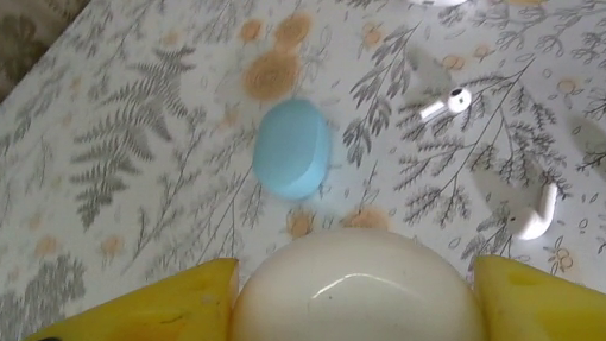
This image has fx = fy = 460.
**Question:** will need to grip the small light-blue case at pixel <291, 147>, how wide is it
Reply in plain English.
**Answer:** Width-wise, the small light-blue case at pixel <291, 147> comes in at 1.7 inches.

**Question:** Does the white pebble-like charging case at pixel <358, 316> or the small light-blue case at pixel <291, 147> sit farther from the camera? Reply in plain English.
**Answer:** Of the two, the white pebble-like charging case at pixel <358, 316> and the small light-blue case at pixel <291, 147>, the farther is the small light-blue case.

